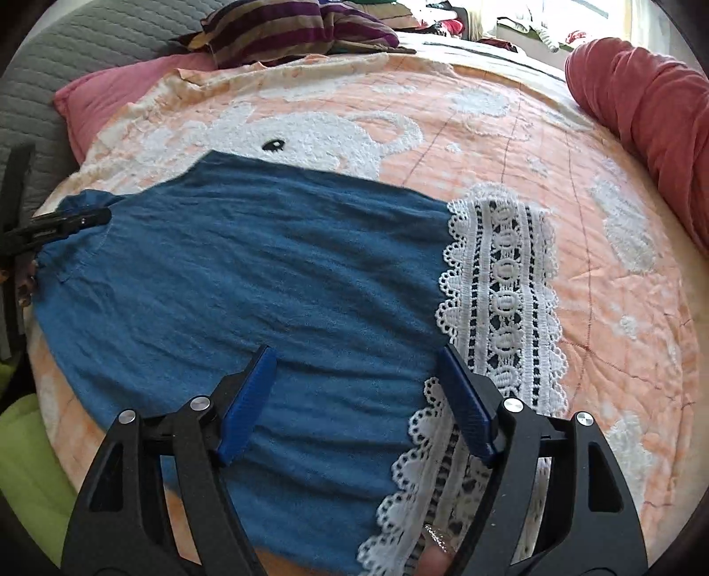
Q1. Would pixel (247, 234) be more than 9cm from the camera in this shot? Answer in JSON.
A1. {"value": true}

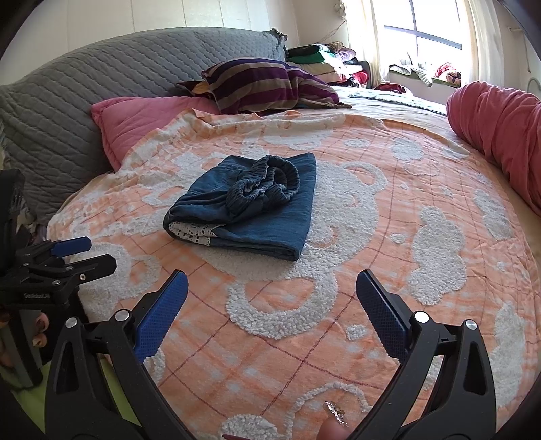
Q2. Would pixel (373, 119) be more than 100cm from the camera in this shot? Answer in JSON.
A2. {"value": false}

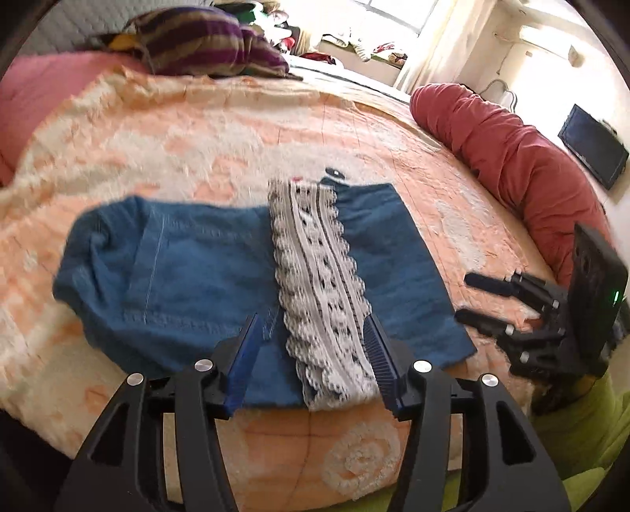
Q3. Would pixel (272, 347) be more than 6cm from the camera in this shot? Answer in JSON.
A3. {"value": true}

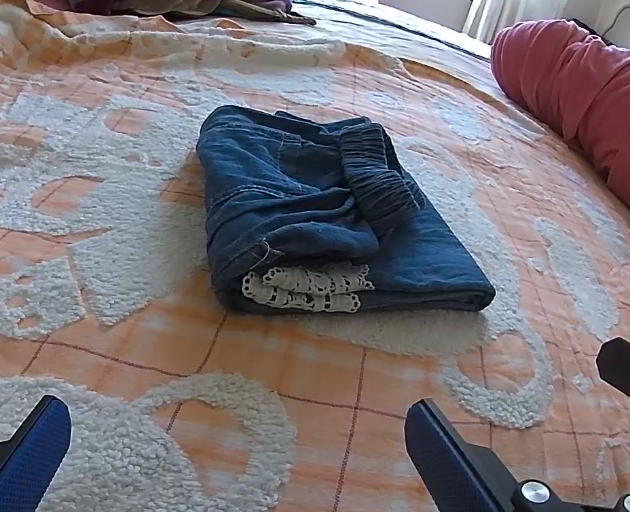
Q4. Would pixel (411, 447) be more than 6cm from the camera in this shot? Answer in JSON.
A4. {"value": true}

